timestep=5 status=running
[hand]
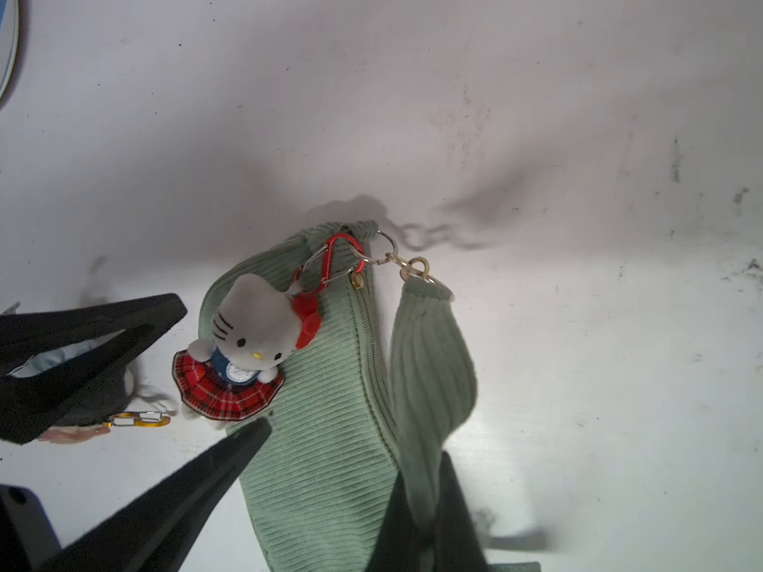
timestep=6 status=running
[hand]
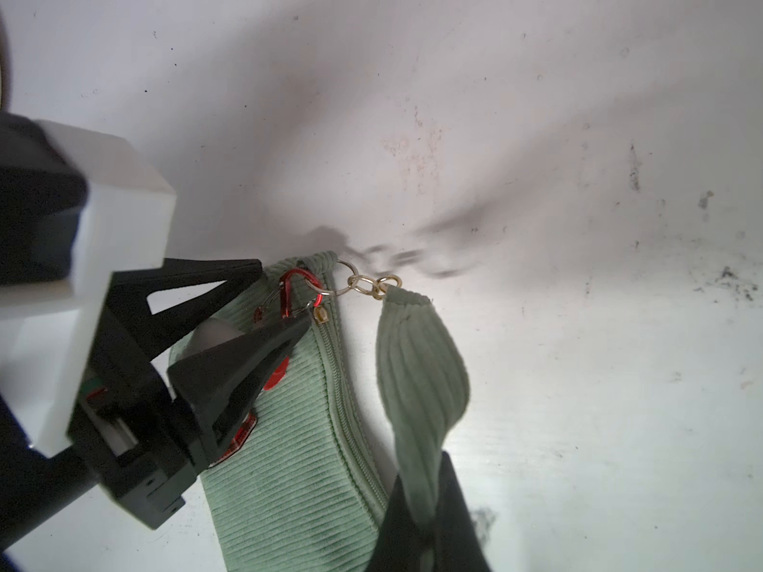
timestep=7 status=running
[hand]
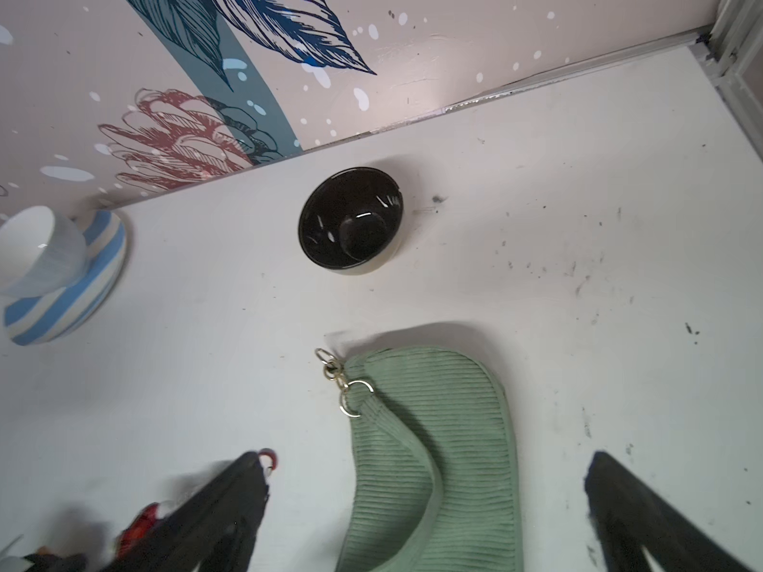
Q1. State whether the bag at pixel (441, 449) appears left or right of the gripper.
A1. right

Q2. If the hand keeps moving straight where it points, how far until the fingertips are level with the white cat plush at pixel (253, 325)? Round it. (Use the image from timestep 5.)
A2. approx. 10 cm

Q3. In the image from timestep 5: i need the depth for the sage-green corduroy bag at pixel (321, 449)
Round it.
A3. approx. 22 cm

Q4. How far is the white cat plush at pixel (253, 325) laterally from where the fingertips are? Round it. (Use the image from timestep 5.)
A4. 10 cm left

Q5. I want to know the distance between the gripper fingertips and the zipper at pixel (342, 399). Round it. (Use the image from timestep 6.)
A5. approx. 13 cm

